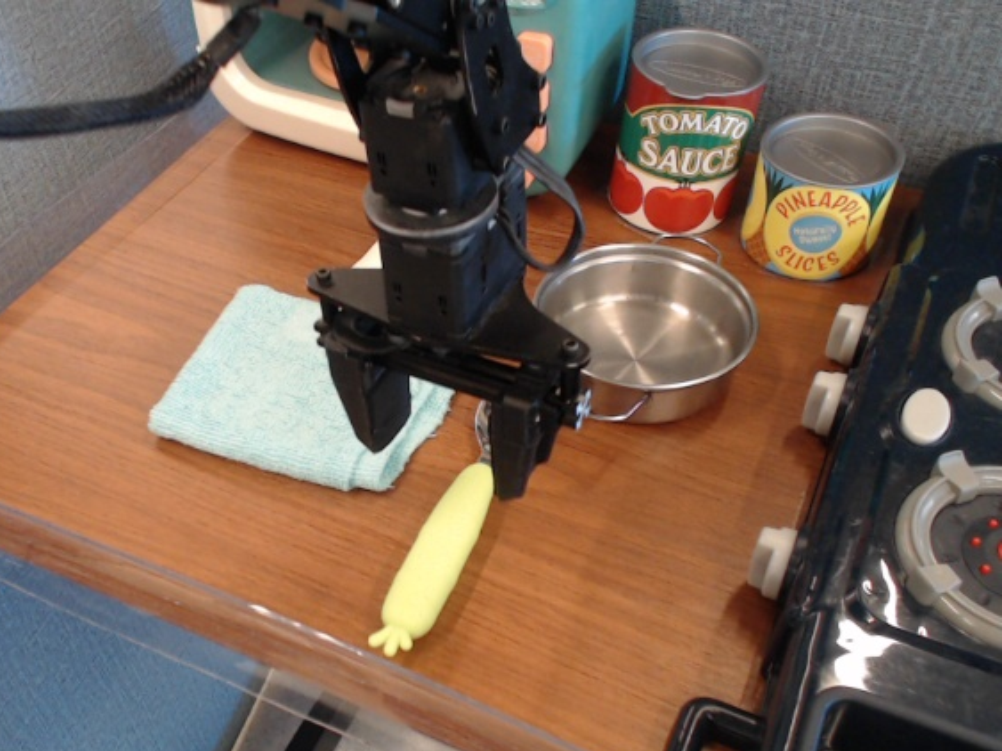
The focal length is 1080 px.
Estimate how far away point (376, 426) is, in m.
0.390
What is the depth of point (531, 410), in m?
0.336
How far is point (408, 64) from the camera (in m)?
0.301
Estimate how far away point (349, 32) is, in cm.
26.5
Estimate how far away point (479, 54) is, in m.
0.268
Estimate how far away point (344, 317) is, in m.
0.367
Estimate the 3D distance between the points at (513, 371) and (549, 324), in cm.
2.1
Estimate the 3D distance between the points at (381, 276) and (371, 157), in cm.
6.6
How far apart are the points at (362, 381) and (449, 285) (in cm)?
6.3
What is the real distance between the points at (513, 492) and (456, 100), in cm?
13.9
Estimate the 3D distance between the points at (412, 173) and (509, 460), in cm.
10.4
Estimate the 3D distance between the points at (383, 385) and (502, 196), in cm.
8.9
